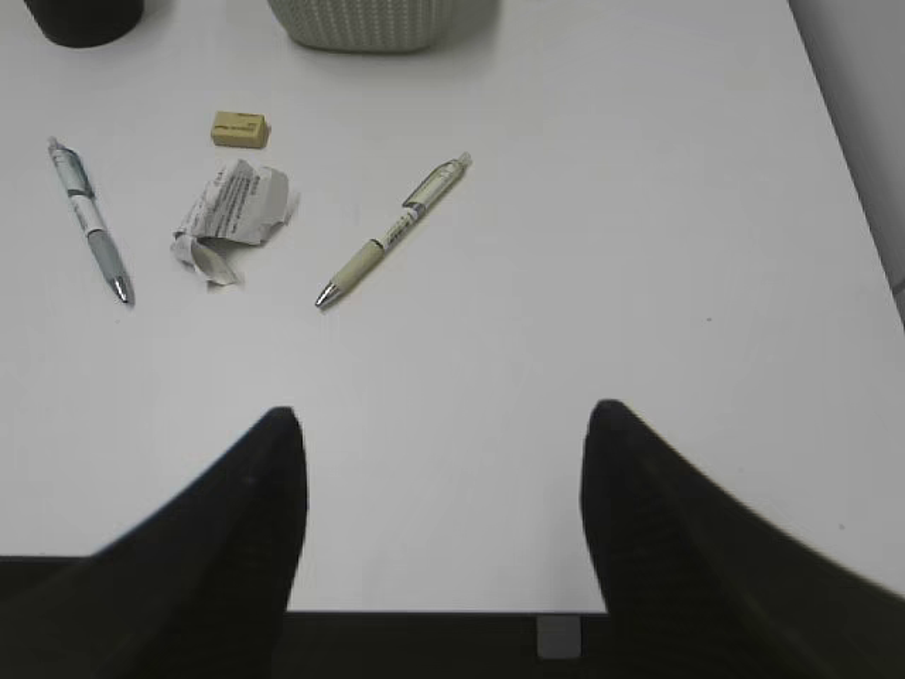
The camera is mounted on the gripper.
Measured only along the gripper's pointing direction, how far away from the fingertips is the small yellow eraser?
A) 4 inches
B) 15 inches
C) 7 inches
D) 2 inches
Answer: B)
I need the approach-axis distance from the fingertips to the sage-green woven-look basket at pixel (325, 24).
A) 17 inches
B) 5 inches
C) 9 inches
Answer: A)
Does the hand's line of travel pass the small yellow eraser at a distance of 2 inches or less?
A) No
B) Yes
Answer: A)
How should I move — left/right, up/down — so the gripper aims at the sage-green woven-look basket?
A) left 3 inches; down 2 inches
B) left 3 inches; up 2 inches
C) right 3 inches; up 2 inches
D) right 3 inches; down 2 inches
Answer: B)
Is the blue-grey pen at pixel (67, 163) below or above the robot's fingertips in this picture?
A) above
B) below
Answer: A)
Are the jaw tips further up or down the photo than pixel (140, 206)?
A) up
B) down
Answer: B)
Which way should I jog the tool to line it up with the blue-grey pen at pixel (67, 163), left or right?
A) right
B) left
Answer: B)
